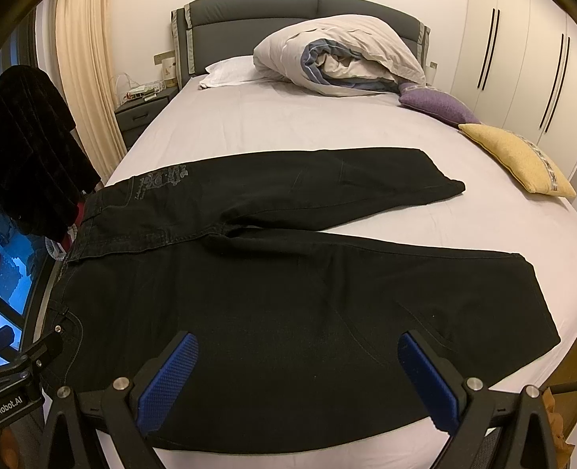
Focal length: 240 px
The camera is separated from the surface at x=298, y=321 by 218 mm.
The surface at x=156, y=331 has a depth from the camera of 204 mm.
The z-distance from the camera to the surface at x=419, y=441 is 129 mm.
